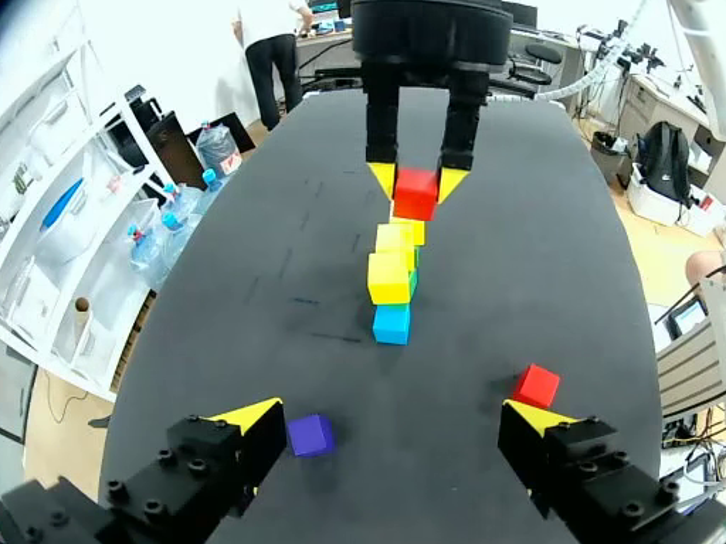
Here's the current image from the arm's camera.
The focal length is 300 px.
Teleop here, how wide is the yellow cube seen at (387,275) so I can set the jaws? In cm, please. Roughly is fine. Just the number.
3
